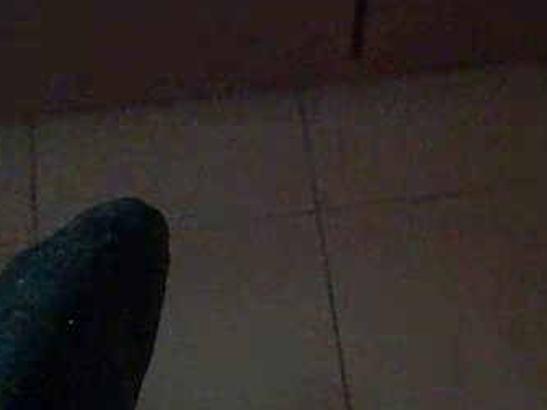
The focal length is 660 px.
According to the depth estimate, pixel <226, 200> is 70.2 cm from the camera.
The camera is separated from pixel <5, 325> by 6.7 cm.
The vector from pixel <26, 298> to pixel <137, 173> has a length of 66.0 cm.
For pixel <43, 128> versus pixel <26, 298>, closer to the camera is pixel <26, 298>.
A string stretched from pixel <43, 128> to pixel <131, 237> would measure 69.4 cm.
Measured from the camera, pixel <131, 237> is 8.7 cm away.
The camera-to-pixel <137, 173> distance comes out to 71.9 cm.
